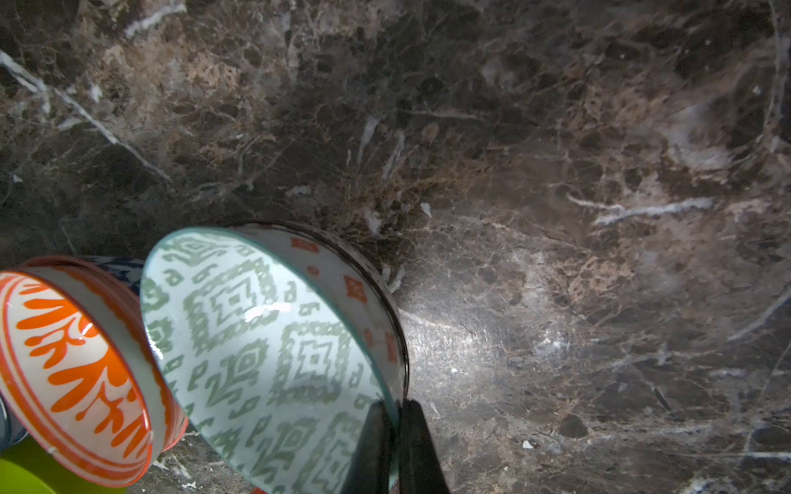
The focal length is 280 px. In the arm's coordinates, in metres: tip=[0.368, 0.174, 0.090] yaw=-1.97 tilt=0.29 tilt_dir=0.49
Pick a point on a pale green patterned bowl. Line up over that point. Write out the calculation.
Pale green patterned bowl: pixel (273, 378)
Spot straight below the gripper: (422, 306)
Offset right in the image ≈ -0.065 m
Offset up in the image ≈ -0.018 m
Image right, in the arm's axes = (cos(yaw), sin(yaw)) = (cos(-1.97), sin(-1.97)) = (-0.389, -0.921)
Image up, in the arm's axes = (-sin(yaw), cos(yaw)) = (0.921, -0.389)
Move = offset right × image right + offset up × image up = -0.065 × (-0.389, -0.921) + (-0.018) × (0.921, -0.389) = (0.009, 0.067) m
New position = tip + move = (0.368, 0.174) + (0.009, 0.067) = (0.377, 0.241) m
Distance to move = √(0.009² + 0.067²) = 0.068 m
Lined up already (within 0.02 m)? 0.068 ≥ 0.02, so no
